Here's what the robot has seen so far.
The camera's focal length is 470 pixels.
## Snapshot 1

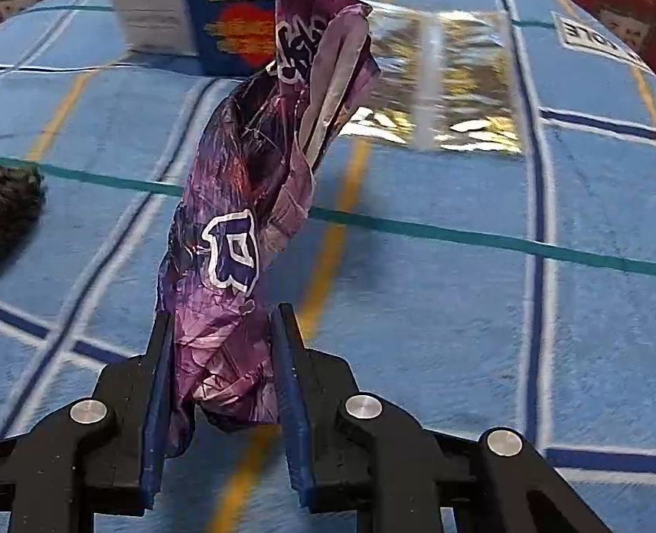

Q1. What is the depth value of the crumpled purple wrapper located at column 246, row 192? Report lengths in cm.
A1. I'd estimate 12.1 centimeters.

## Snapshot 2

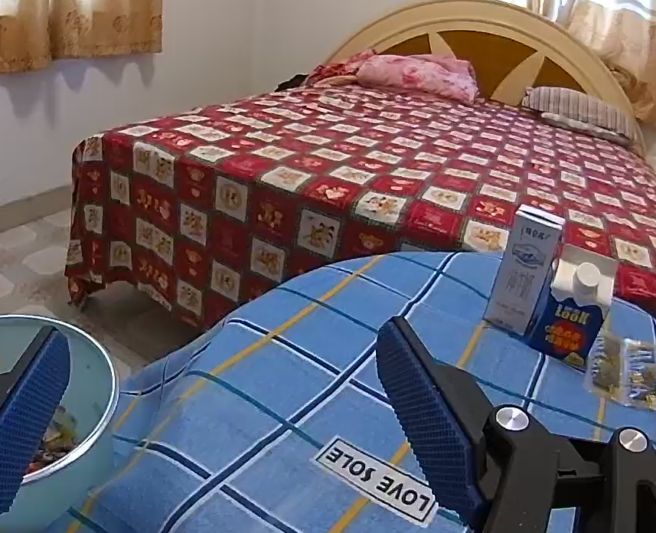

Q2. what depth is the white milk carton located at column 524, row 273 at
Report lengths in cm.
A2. 48.8 centimeters, roughly.

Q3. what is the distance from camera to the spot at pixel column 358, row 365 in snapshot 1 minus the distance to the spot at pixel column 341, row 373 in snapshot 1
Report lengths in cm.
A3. The spot at pixel column 358, row 365 in snapshot 1 is 5.4 centimeters farther back.

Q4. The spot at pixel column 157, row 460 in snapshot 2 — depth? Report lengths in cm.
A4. The spot at pixel column 157, row 460 in snapshot 2 sits about 29.9 centimeters away.

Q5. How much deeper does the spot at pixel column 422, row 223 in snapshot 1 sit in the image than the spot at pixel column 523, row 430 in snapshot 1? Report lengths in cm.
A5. The gap is 4.6 centimeters.

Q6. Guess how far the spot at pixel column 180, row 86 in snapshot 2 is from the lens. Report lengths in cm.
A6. It's 241.7 centimeters away.

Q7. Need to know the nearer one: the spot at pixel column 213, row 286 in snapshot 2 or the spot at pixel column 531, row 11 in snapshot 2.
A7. The spot at pixel column 213, row 286 in snapshot 2, it seems.

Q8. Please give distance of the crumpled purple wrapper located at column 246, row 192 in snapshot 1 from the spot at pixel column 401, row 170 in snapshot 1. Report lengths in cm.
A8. ~9.2 centimeters

